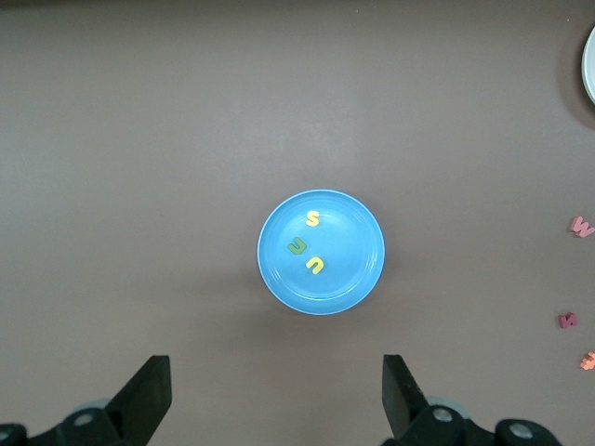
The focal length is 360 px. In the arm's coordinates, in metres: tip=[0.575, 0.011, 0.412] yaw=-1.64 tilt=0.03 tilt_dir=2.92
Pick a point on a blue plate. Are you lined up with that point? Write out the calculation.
Blue plate: pixel (321, 242)
Where the gripper would land: (295, 236)
Error right in the image ≈ 0.041 m
Error up in the image ≈ -0.011 m
Image right, in the arm's axes = (cos(yaw), sin(yaw)) = (cos(-1.64), sin(-1.64)) = (-0.069, -0.998)
Image up, in the arm's axes = (-sin(yaw), cos(yaw)) = (0.998, -0.069)
Move = error right × image right + error up × image up = 0.041 × (-0.069, -0.998) + (-0.011) × (0.998, -0.069) = (-0.014, -0.040) m
New position = tip + move = (0.575, 0.011) + (-0.014, -0.040) = (0.561, -0.029) m
Distance to move = √((-0.014)² + (-0.040)²) = 0.042 m
Lined up (within 0.02 m)? 0.042 ≥ 0.02, so no
